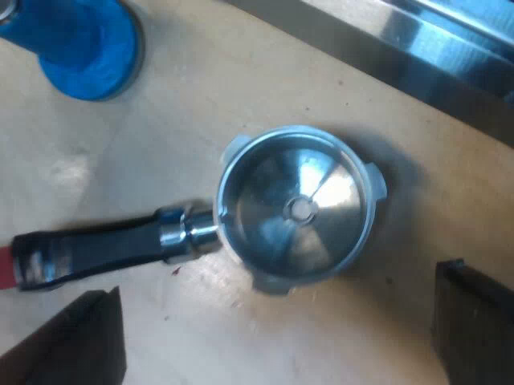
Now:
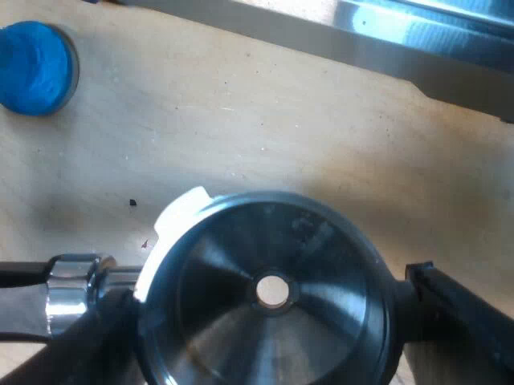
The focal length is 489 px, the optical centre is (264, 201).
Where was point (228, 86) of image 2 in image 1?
[310, 113]
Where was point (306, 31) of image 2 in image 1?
[431, 79]
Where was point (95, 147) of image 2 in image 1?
[144, 150]
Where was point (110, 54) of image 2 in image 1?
[182, 49]
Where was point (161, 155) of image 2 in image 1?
[217, 174]
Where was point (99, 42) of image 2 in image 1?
[173, 32]
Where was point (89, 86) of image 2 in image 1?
[151, 80]
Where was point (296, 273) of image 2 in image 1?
moved
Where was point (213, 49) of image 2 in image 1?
[301, 68]
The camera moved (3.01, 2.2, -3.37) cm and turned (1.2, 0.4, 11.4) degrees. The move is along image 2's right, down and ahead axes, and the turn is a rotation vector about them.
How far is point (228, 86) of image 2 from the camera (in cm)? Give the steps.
Same point in image 1: (310, 113)
Lens distortion: small
With the camera's turn undone = (310, 113) rotated by (-1.2, -0.4, -11.4) degrees = (289, 117)
Disparity in x = 289 - 228 = 61 px
Pixels from centre = 289 - 264 = 25 px
Depth = (focal length * move right - pixels from centre * move ahead) / disparity = (489 * 3.01 - 25 * (-3.37)) / 61 = (1471.89 - (-84.25)) / 61 = 1556.14 / 61 = 25.5 cm
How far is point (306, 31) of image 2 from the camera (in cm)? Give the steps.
Same point in image 1: (431, 79)
Lens distortion: small
With the camera's turn undone = (431, 79) rotated by (-1.2, -0.4, -11.4) degrees = (400, 60)
Disparity in x = 400 - 306 = 94 px
Pixels from centre = 400 - 264 = 136 px
Depth = (focal length * move right - pixels from centre * move ahead) / disparity = (489 * 3.01 - 136 * (-3.37)) / 94 = (1471.89 - (-458.32)) / 94 = 1930.21 / 94 = 20.5 cm
